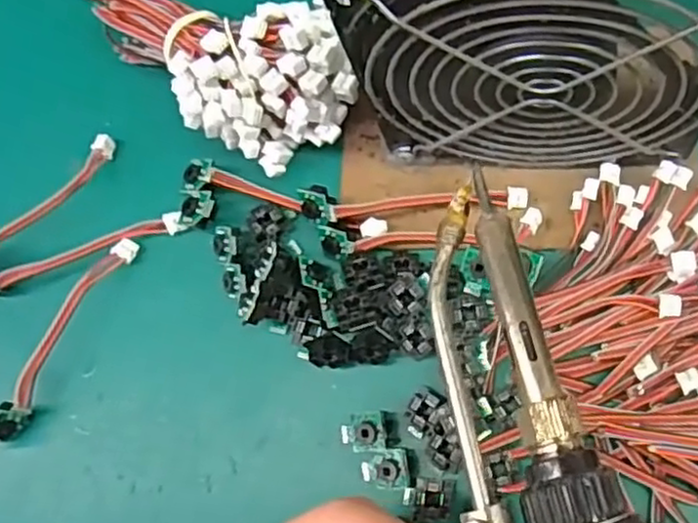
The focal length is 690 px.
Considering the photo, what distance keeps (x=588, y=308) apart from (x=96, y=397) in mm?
195

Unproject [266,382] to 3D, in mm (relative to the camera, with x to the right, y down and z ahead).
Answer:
(-29, 47, 280)

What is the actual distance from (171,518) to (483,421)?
0.405 feet

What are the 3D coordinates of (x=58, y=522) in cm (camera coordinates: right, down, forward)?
(-10.5, 10.0, 29.1)

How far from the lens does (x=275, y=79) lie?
0.885 ft

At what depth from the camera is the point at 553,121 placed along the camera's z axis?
23.2 centimetres

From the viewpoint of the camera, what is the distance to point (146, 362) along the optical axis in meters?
0.298

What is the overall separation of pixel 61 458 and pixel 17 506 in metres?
0.024

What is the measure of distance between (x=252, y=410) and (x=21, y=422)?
0.281 feet

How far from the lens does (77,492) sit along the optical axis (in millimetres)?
291

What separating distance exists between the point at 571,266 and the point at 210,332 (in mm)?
144

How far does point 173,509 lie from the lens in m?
0.278

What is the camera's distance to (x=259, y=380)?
28.1 centimetres

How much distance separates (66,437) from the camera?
0.980 feet

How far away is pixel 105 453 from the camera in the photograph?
0.291 metres

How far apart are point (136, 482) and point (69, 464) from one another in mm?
29

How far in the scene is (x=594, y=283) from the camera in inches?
9.84

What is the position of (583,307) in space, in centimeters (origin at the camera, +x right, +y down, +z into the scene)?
(8.9, 1.8, 24.9)
